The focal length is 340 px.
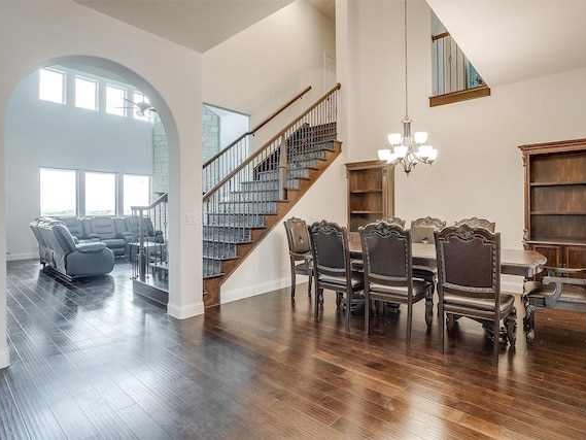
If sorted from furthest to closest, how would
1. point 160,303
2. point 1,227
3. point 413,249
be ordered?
point 160,303, point 413,249, point 1,227

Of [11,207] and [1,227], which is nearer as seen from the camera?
[1,227]

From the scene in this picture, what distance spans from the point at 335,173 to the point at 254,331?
3.60 meters

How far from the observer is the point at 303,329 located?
3.41 metres

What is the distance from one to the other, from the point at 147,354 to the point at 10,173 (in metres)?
8.07

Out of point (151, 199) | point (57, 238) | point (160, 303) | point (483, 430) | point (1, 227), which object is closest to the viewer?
point (483, 430)

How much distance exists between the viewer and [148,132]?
10.8 meters

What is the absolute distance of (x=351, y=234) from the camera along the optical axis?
6.06 meters

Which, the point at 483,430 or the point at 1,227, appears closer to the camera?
the point at 483,430

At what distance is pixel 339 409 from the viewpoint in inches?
80.1

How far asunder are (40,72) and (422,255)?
33.9 ft

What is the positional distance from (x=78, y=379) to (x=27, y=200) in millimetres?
8133

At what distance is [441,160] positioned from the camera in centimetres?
547

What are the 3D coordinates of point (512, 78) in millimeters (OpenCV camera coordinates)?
(3041, -1954, 4648)

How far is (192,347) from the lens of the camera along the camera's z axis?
9.84 feet

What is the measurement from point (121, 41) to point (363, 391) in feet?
11.8

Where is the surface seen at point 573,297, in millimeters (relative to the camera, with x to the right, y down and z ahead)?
(2358, 649, 2811)

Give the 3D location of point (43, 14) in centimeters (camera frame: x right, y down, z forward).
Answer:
(-199, -164, 277)

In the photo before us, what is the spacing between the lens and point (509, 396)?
2132mm

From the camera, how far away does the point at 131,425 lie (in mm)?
1924

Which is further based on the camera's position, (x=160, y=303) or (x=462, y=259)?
(x=160, y=303)

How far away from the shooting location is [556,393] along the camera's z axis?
7.07ft

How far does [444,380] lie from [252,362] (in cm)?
141
